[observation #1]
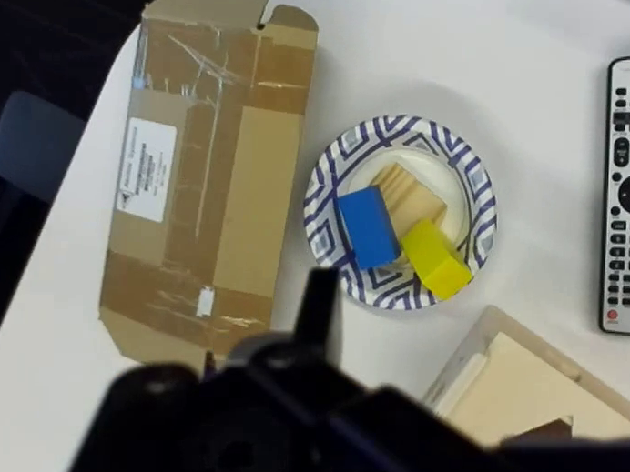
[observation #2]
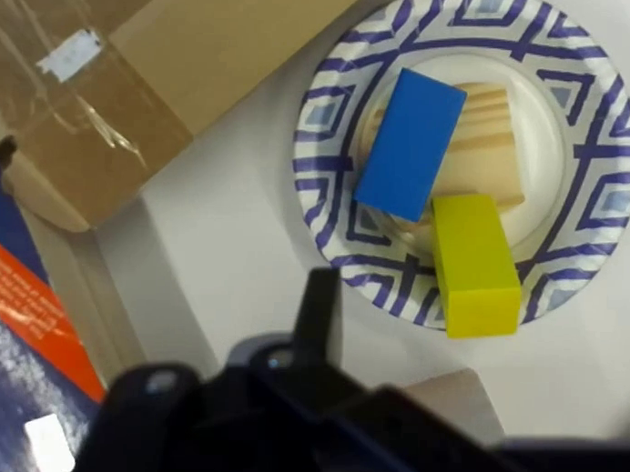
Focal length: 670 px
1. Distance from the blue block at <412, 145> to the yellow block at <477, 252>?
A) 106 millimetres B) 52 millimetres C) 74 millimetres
B)
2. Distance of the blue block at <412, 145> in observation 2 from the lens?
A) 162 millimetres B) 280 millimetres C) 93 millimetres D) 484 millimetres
B)
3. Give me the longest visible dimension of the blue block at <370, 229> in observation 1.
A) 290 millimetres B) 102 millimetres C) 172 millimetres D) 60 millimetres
D)
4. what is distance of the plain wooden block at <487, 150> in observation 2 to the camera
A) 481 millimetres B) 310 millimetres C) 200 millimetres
B)
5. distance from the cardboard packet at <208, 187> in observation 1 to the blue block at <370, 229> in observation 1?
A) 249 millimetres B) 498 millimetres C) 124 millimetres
C)
